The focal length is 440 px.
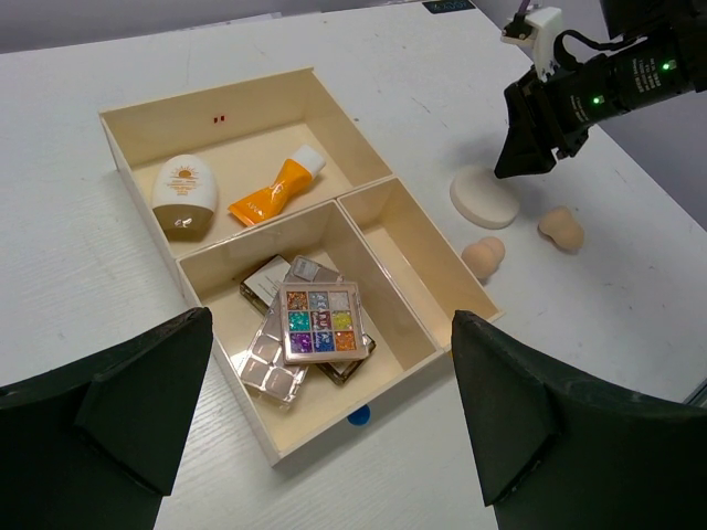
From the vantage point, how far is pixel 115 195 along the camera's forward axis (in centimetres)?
42.7

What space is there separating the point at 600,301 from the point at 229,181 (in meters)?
0.45

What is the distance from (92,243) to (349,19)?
51.3 cm

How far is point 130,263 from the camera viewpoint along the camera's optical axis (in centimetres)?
39.7

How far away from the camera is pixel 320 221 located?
41.2 centimetres

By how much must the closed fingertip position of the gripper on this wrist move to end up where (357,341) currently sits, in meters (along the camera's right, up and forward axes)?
(0.016, -0.046, 0.225)

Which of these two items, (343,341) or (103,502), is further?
(343,341)

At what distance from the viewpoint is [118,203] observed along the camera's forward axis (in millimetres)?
423

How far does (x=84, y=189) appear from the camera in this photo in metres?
0.42

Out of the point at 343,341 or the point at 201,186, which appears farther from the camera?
the point at 201,186

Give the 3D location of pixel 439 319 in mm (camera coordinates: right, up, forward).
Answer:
(95, -51, 439)

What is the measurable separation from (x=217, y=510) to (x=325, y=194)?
0.32m

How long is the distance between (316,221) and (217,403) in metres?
0.18

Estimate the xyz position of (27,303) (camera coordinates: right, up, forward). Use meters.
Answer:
(-0.267, -0.028, 0.359)

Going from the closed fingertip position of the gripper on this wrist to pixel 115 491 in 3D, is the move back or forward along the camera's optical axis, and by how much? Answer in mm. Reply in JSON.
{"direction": "back", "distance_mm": 60}

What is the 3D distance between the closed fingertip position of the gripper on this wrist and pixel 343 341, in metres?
0.23

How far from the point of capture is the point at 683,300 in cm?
53.7

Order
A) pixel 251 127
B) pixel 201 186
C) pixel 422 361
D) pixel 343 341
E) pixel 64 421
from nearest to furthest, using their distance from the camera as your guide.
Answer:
pixel 64 421, pixel 422 361, pixel 343 341, pixel 201 186, pixel 251 127

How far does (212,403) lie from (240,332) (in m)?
0.06

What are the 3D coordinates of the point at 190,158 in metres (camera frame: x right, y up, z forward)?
(-0.158, 0.113, 0.441)

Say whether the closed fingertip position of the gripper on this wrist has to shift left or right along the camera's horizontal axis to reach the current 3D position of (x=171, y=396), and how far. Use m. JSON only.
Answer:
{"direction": "left", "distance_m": 0.042}

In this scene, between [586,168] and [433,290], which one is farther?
[586,168]

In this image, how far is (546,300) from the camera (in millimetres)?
487

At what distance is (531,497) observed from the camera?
0.276 ft

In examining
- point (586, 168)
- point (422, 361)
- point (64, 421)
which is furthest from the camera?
point (586, 168)

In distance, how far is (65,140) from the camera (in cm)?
44.4

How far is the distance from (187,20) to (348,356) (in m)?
0.52
